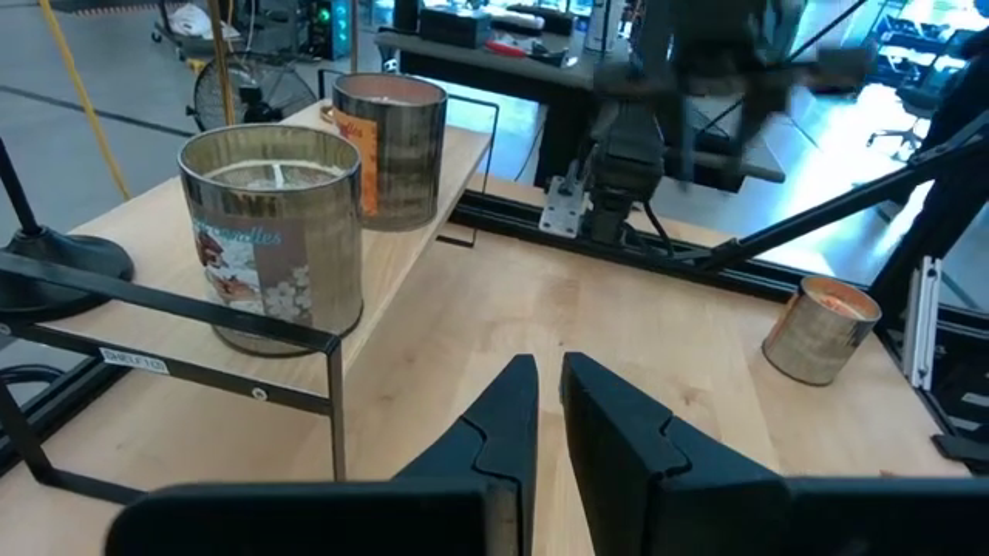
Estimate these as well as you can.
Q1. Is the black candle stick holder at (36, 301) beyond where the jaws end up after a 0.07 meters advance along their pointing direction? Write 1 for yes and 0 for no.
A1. 1

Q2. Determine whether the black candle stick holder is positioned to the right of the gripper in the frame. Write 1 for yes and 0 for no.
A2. 0

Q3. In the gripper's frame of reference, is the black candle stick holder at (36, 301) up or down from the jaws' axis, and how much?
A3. 0.032 meters down

